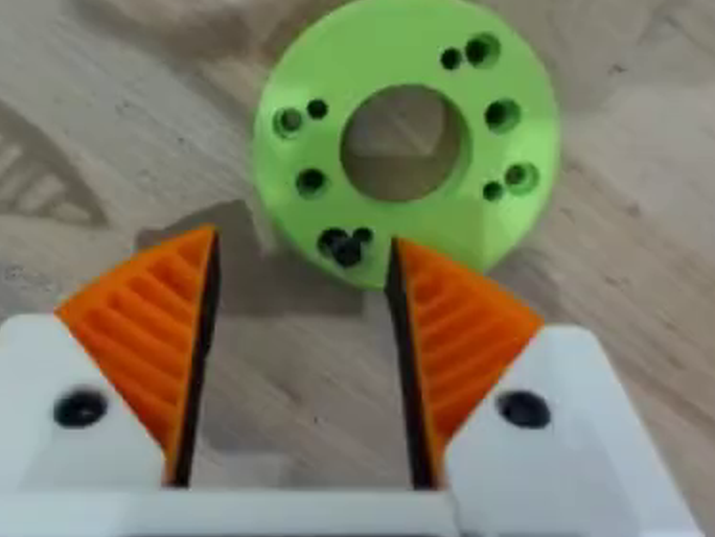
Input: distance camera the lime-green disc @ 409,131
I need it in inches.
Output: 8.8
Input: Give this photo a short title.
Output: Gripper reaching for a green ring
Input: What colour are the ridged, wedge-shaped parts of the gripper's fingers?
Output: Bright orange
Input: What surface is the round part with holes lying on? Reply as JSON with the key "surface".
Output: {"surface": "light wood"}
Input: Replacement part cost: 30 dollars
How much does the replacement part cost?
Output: The replacement part costs 30 dollars.
